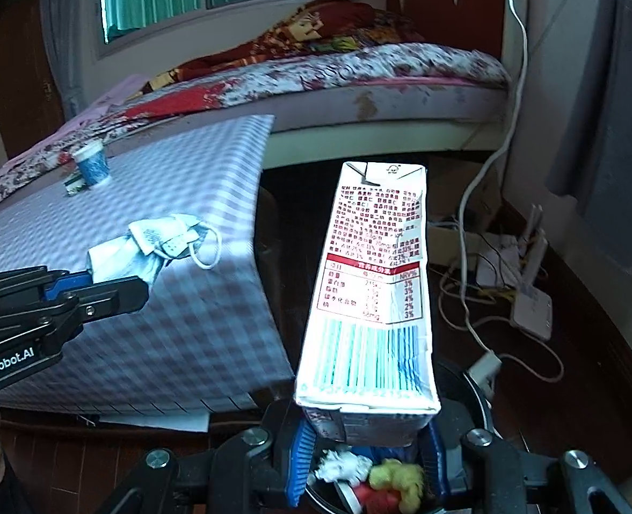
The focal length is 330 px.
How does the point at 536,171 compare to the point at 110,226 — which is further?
the point at 536,171

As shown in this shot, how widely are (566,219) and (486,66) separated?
0.478m

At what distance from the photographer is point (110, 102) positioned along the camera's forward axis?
142.6 cm

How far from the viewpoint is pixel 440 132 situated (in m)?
0.849

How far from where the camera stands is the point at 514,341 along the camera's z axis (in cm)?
63.8

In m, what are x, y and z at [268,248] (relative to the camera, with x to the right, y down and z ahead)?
(-0.128, -0.024, 0.876)

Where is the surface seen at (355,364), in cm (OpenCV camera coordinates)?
(1.0, 2.8, 8.1)

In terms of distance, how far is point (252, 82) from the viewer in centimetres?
74.6

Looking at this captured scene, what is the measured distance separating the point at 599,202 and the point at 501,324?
38.7 cm

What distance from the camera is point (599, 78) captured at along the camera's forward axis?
346 mm

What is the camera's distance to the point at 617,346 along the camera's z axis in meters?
0.498

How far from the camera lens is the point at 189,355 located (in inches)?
14.06

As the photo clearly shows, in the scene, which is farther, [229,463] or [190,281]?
[190,281]

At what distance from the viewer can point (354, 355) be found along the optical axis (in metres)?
0.083

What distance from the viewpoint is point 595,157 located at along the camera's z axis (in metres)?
0.409

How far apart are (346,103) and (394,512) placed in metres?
0.863

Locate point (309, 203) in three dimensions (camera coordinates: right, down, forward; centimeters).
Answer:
(-2.6, -19.9, 122.0)

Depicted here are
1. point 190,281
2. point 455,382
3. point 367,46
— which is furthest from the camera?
point 367,46

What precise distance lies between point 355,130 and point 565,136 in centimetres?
52.4

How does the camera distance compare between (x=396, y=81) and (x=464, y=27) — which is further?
(x=464, y=27)

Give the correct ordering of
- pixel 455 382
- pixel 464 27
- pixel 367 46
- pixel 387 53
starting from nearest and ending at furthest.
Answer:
1. pixel 455 382
2. pixel 387 53
3. pixel 464 27
4. pixel 367 46

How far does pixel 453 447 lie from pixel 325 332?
1.82 inches

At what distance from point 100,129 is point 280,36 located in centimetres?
107.9
